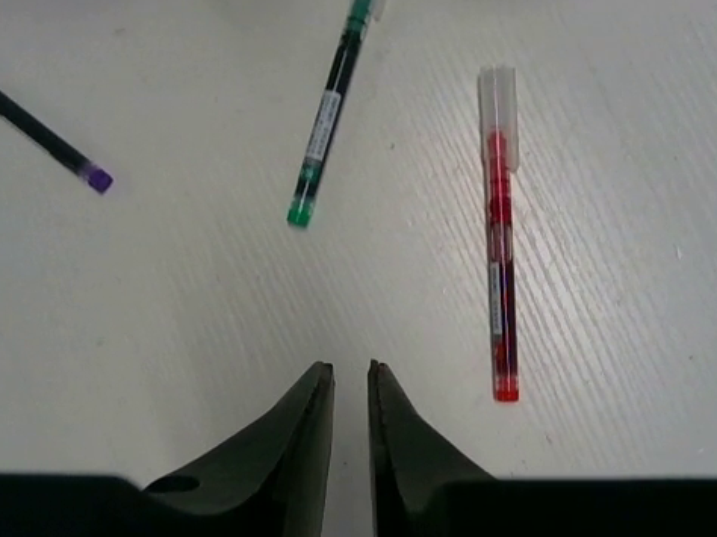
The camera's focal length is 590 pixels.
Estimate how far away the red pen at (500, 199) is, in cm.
25.3
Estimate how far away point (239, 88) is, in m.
0.267
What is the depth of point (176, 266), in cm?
26.7
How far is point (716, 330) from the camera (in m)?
0.244
